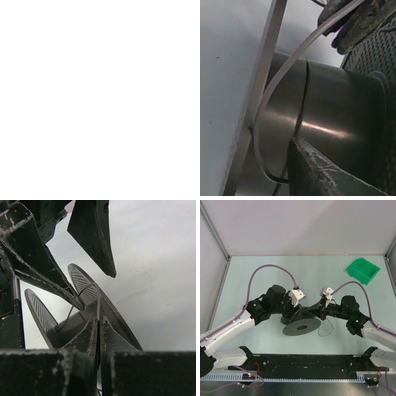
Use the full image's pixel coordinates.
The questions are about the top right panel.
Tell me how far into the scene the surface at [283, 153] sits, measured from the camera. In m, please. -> 0.182
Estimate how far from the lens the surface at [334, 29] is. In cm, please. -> 12.1
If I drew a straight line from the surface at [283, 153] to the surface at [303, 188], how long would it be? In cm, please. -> 6.7
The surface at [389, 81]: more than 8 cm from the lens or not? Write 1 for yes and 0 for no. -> 1
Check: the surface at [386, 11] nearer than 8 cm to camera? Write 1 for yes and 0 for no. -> 0
